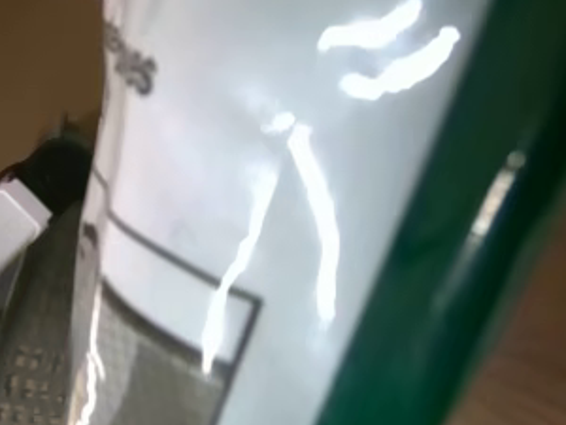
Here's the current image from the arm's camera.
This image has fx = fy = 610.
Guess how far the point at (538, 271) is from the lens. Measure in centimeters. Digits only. 44.1
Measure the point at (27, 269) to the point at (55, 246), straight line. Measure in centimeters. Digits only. 4.2
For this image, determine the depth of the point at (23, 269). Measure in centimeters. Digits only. 66.6
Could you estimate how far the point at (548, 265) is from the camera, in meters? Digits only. 0.437
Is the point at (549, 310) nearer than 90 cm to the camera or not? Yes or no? yes
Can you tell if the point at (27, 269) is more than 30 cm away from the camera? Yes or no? yes
